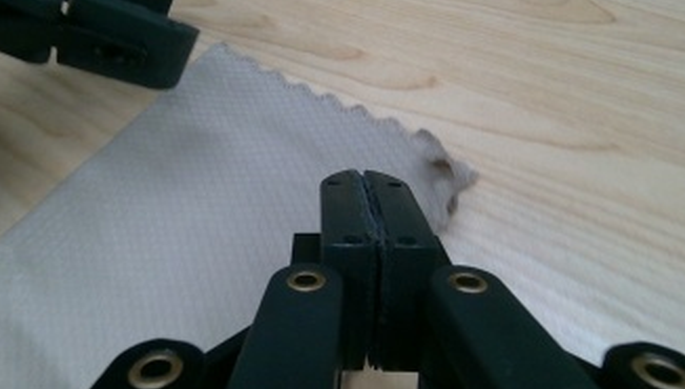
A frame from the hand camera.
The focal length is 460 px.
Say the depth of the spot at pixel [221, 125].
17.5 cm
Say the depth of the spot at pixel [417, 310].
7.1 cm
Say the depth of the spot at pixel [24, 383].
12.8 cm
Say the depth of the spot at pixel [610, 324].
12.4 cm
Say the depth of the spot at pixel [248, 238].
14.8 cm
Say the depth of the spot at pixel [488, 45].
18.3 cm
